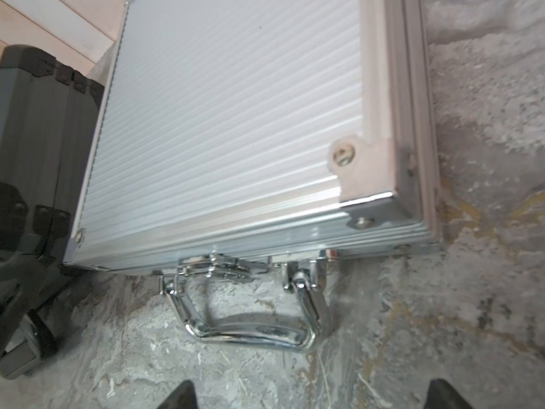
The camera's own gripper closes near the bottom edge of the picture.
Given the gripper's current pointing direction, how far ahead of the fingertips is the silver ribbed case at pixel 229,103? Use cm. around 8 centimetres
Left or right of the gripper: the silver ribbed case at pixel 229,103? left
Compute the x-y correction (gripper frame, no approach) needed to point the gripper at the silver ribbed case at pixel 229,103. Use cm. 4 centimetres left, then 7 centimetres up
